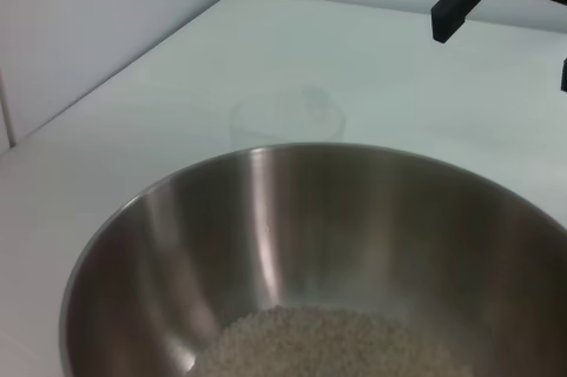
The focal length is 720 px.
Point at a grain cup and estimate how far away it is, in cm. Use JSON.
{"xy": [285, 116], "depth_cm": 59.0}
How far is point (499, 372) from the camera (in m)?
0.342
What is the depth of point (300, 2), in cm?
80.7
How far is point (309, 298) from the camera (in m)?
0.397
